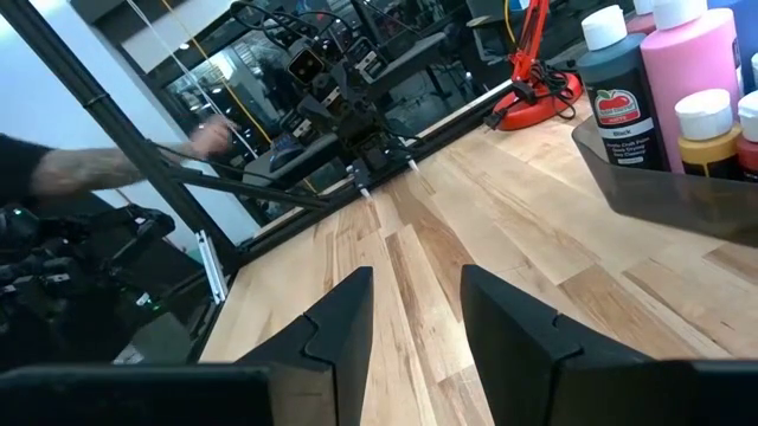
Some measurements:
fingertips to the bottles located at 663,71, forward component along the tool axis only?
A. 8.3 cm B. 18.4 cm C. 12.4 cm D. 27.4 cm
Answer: B
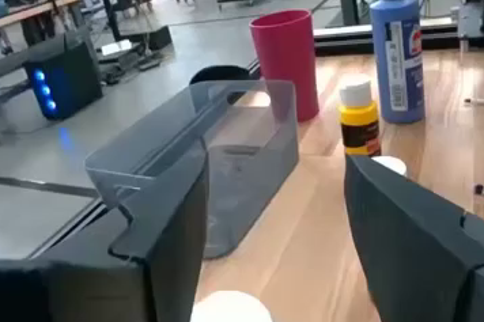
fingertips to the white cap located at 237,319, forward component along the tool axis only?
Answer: 1.8 cm.
